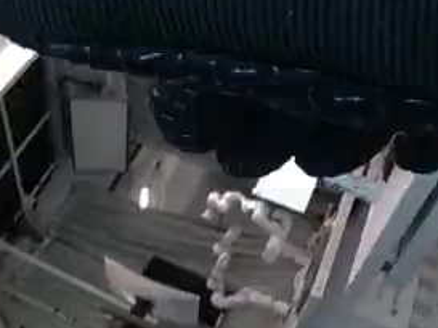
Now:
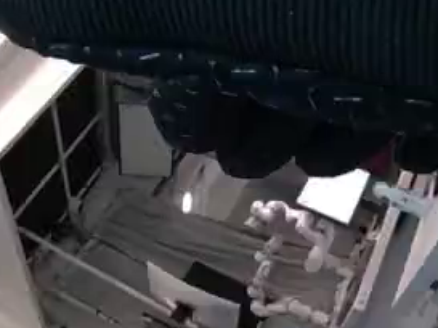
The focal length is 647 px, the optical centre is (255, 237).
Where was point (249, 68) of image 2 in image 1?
on the gripper
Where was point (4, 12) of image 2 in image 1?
on the gripper
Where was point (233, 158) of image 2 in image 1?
on the gripper
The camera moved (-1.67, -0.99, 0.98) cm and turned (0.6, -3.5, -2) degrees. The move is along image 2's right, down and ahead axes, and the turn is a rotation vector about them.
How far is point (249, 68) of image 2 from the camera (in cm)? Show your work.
Same point in image 1: it moves with the camera, so can't triangulate
Estimated depth: about 8.7 cm
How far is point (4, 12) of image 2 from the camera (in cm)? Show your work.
Same point in image 1: it moves with the camera, so can't triangulate
Estimated depth: about 9.2 cm
